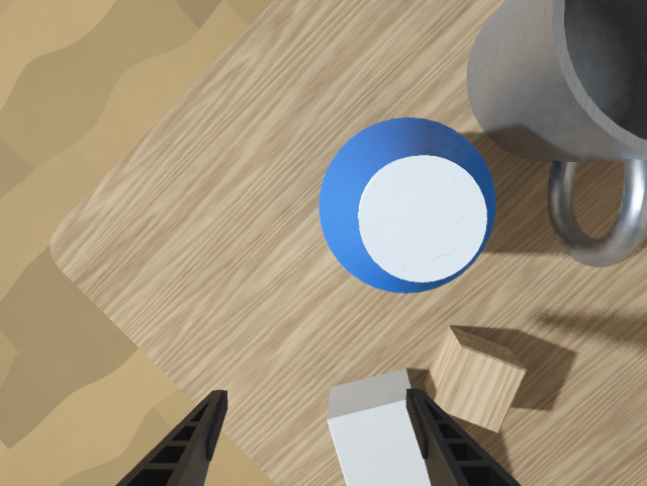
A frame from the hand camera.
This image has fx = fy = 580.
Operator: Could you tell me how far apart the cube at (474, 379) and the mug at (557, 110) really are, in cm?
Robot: 12.5 centimetres
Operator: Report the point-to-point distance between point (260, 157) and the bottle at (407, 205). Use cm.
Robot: 14.6 centimetres
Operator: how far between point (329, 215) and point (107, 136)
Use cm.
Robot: 15.1 centimetres
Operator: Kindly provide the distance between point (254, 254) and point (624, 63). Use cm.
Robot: 18.6 centimetres
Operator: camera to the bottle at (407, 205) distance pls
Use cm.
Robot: 13.7 centimetres
